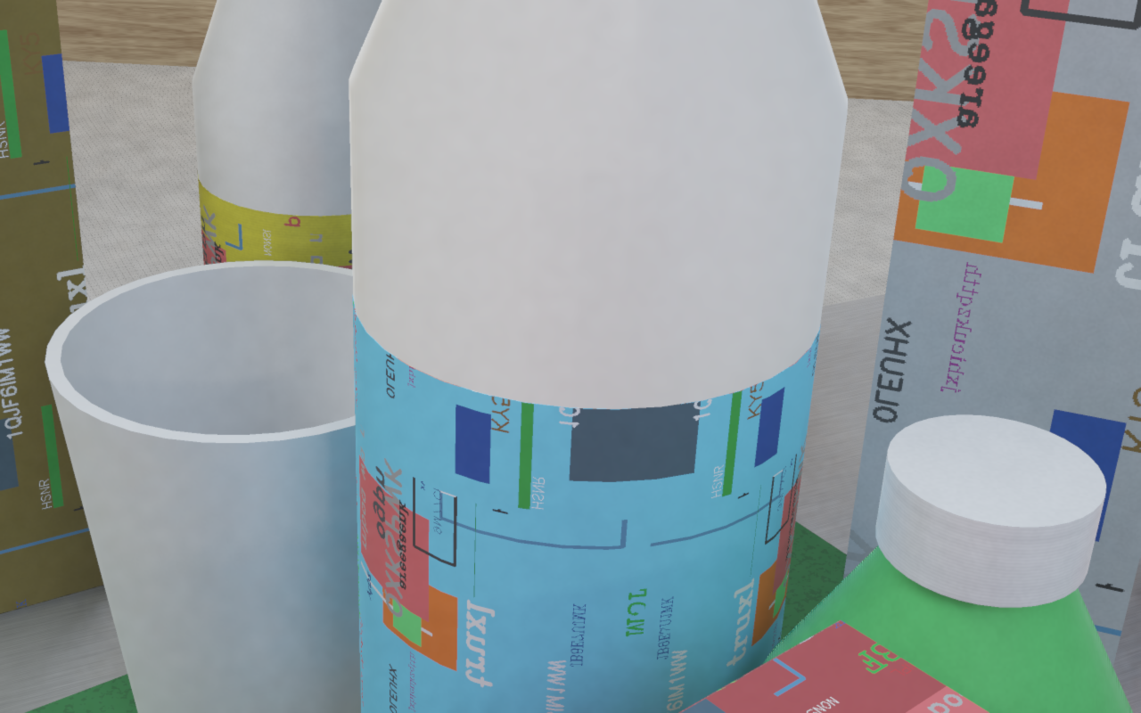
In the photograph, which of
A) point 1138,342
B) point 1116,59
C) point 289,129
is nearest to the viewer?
point 1116,59

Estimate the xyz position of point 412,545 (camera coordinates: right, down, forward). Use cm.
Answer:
(-2.5, 3.0, 25.5)

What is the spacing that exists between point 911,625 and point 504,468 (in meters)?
0.062

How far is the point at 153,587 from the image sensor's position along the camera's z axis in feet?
1.086

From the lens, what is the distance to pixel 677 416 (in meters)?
0.234

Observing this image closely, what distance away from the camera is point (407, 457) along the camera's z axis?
24.8cm

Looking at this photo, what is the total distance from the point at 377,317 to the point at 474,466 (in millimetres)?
27

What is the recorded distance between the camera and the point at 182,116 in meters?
2.937

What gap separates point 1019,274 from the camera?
0.319 metres

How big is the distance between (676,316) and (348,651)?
152mm

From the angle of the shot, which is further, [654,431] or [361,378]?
[361,378]

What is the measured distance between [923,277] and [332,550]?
0.431ft

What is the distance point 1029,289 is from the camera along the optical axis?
1.049 feet

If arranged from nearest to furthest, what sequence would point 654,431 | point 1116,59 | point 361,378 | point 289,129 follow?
point 654,431, point 361,378, point 1116,59, point 289,129

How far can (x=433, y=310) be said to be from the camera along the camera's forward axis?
23.3cm

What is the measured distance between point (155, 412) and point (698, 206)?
0.195m

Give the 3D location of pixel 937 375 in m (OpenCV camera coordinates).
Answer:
(0.076, 0.004, 0.334)

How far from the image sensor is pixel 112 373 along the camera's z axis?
1.186ft

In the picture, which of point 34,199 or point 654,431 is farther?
point 34,199

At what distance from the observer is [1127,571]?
1.112 ft

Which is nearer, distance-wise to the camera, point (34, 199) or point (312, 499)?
point (312, 499)

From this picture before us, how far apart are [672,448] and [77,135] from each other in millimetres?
2765

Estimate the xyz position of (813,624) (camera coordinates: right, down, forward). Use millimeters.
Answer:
(37, 41, 245)
